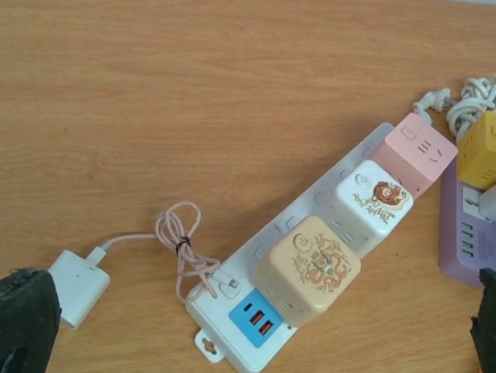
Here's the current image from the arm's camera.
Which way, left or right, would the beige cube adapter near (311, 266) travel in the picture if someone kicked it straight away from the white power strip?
right
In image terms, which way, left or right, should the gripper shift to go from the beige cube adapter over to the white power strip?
left
